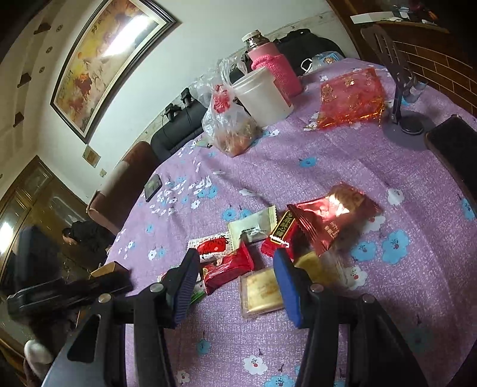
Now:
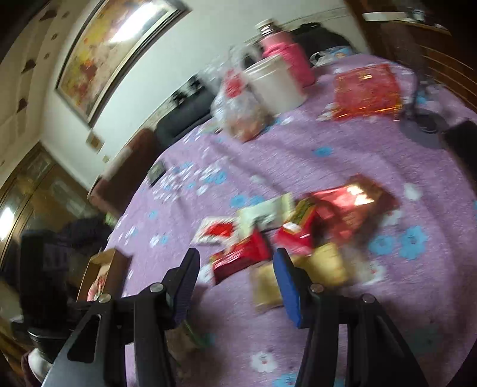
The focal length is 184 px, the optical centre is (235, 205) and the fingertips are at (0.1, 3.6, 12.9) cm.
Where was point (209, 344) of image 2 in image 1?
[204, 350]
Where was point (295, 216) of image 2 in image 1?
[281, 227]
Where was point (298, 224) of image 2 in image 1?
[284, 234]
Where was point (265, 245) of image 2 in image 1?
[252, 256]
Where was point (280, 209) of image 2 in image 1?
[266, 221]
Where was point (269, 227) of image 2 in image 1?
[256, 239]
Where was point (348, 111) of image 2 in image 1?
[333, 120]
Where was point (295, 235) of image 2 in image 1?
[281, 245]
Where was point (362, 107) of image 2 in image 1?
[347, 114]
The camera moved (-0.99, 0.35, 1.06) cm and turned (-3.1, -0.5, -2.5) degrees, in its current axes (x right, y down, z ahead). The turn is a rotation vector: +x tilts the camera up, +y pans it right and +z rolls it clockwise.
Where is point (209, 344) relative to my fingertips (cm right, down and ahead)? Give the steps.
In image 1: (204, 350)
Lens distortion: too large to triangulate
Estimated depth ≈ 12.9 cm
Right of the camera ≈ -2.4 cm
Down from the camera ≈ 12.6 cm
Offset = (right, down, depth) - fingertips = (-2.4, 12.6, 12.9) - (0.1, 3.6, 12.9) = (-2.5, 9.0, 0.0) cm
Would the fingertips close on that exact spot? no
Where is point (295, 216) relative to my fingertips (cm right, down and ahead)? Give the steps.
In image 1: (281, 227)
Lens distortion: too large to triangulate
Estimated depth ≈ 13.8 cm
Right of the camera ≈ 4.7 cm
Down from the camera ≈ 0.9 cm
Offset = (right, down, depth) - fingertips = (4.7, 0.9, 13.8) - (0.1, 3.6, 12.9) = (4.6, -2.7, 0.9) cm
Would the fingertips close on that exact spot? no
